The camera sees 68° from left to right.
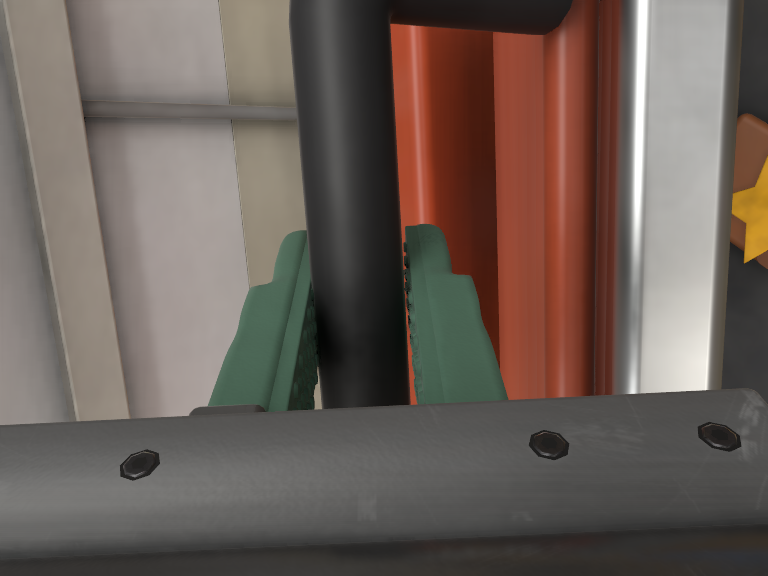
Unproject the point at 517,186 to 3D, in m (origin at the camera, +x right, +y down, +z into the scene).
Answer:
(0.058, -0.044, 0.249)

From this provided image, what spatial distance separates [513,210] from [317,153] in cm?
17.1

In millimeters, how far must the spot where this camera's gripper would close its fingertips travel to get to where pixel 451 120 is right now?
291

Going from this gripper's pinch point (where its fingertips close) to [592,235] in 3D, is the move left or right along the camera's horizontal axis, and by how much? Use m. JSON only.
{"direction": "right", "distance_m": 0.065}

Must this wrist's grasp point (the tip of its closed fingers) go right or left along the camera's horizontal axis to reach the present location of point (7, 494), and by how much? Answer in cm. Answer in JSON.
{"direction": "left", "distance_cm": 3.9}

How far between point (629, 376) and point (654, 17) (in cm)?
8.6

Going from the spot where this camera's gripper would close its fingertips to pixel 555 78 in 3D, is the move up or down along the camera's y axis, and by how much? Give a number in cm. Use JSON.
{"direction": "up", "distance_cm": 4.8}

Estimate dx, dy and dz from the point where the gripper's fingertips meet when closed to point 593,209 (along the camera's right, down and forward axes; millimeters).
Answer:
(64, -14, -2)

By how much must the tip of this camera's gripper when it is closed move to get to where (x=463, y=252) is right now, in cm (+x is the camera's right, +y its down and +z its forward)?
(6.8, -1.9, 28.6)

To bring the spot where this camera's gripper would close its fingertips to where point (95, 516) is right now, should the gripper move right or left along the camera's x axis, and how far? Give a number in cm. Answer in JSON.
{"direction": "left", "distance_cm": 2.7}

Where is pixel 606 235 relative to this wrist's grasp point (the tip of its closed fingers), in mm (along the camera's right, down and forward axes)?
(65, -6, -9)

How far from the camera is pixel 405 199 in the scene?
0.429 m

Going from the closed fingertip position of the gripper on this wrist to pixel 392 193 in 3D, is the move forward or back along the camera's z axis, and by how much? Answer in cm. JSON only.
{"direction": "back", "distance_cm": 3.7}

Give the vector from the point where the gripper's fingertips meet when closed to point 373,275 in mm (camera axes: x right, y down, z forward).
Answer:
(3, 6, -38)

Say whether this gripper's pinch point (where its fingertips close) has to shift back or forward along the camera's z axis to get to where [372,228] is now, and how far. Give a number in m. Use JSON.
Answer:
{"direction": "back", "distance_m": 0.040}

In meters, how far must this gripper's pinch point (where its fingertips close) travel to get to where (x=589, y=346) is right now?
0.071

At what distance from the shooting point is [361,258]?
12.4cm

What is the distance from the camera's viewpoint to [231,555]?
6.0cm

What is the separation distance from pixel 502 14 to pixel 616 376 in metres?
0.096

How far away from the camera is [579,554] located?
0.057m
